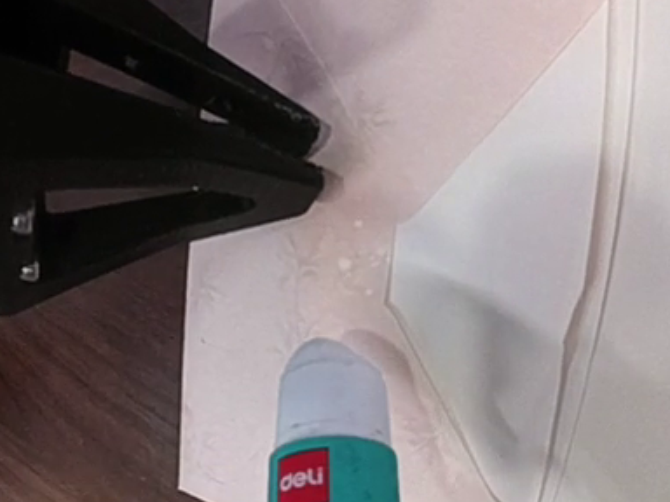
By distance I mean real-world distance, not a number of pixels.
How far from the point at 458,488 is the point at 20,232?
10.8 cm

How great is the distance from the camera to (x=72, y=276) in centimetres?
12.1

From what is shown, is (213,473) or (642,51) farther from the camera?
(213,473)

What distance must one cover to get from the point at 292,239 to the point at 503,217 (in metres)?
0.053

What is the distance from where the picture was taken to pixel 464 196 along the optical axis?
124 mm

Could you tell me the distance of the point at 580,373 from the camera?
0.370ft

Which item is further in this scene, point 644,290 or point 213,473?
point 213,473

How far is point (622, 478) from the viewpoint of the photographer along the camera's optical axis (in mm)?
108

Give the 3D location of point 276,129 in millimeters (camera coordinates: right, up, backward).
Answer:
(-13, 27, -131)

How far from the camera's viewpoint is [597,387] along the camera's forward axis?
0.111m

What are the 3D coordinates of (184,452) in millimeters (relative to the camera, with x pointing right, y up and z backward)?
(-46, -62, -171)

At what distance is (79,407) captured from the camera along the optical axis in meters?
0.198

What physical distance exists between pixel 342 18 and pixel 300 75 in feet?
0.059

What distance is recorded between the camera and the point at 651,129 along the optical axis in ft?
0.340

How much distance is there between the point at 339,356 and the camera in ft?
0.353

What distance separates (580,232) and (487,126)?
0.030 m

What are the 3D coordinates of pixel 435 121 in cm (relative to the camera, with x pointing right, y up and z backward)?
(2.2, 2.9, -12.7)

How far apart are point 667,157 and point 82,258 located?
0.123 meters

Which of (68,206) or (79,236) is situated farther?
(68,206)

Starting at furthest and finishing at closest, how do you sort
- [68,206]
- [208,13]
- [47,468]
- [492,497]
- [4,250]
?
1. [47,468]
2. [68,206]
3. [208,13]
4. [492,497]
5. [4,250]

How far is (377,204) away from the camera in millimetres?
135

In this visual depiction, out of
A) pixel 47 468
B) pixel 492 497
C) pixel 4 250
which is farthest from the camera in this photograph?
pixel 47 468

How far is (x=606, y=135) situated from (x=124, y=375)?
0.157 metres
